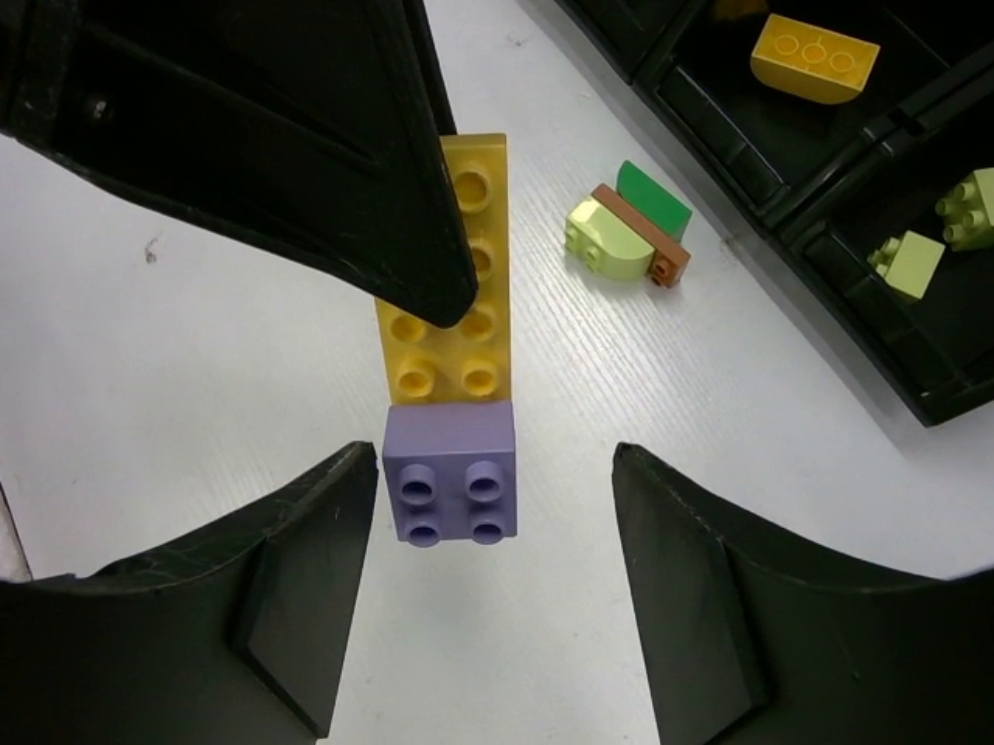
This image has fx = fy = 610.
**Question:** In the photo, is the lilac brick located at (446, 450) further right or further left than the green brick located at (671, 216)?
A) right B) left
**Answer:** B

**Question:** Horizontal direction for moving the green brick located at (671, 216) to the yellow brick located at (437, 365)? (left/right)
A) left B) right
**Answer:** A

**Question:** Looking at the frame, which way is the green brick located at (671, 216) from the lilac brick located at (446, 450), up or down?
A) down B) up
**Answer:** B

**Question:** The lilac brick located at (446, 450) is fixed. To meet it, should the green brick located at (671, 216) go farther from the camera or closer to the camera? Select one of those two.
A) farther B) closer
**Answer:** B

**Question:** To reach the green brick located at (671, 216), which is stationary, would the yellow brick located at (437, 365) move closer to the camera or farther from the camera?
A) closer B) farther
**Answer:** B

